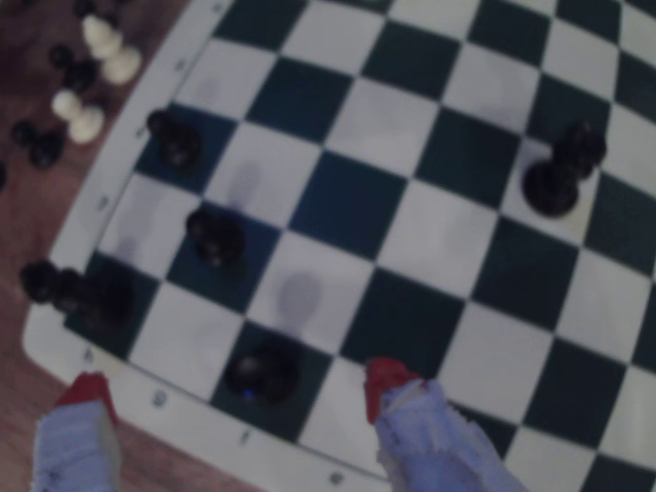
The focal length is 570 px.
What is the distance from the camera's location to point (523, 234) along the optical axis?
0.656 ft

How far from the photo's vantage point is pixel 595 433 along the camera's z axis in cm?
18.1

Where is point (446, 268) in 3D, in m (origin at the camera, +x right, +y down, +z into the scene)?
(0.042, 0.008, 0.199)

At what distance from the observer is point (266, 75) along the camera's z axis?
0.731 ft

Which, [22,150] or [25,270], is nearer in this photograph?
[25,270]

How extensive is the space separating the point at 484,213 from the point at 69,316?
0.167 meters

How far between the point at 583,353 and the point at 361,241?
95mm

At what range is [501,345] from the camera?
0.192m

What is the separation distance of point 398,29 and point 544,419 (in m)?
0.169

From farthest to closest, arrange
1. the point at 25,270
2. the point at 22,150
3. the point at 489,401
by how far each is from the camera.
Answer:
1. the point at 22,150
2. the point at 489,401
3. the point at 25,270

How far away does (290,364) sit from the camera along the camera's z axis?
187 millimetres

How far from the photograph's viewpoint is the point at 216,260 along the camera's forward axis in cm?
20.0

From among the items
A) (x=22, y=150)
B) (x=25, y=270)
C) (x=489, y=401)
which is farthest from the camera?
(x=22, y=150)

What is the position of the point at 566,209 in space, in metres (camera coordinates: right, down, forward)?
(0.090, -0.014, 0.196)

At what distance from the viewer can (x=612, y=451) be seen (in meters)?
0.178

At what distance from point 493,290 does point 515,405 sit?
0.043 m

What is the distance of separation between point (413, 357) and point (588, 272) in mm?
76

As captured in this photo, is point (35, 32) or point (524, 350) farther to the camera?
point (35, 32)

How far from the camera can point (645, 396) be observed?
0.181 meters

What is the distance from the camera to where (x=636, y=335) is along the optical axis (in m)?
0.187

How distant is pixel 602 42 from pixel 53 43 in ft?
0.891

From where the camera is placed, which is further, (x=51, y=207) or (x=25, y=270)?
(x=51, y=207)

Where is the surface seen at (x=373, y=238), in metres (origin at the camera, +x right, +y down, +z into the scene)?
(0.016, -0.003, 0.204)
